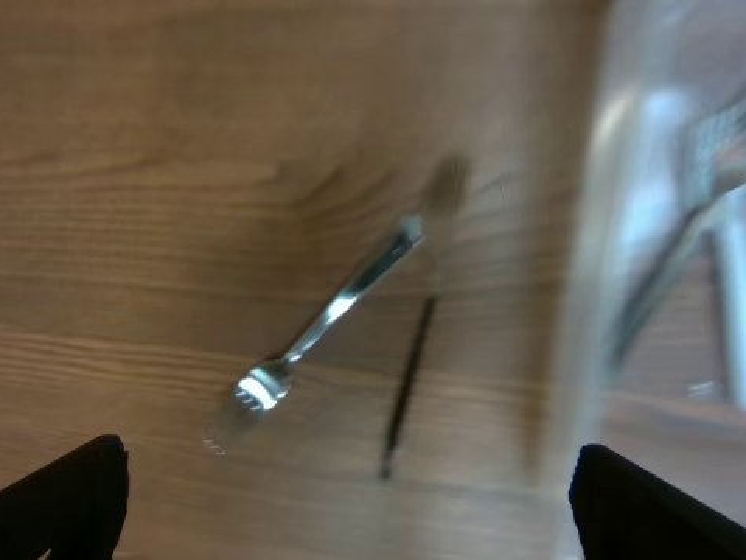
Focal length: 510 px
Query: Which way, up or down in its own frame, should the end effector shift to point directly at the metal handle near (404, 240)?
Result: You'd move down.
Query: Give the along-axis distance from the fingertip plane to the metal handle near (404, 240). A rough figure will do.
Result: 21 centimeters forward.
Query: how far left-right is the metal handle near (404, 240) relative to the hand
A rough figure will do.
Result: I'd say 3 centimeters right.
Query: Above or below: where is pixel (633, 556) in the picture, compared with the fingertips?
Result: Pixel (633, 556) appears below the fingertips in the picture.
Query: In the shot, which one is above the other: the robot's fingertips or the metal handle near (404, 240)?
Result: In the shot, the metal handle near (404, 240) is above the robot's fingertips.
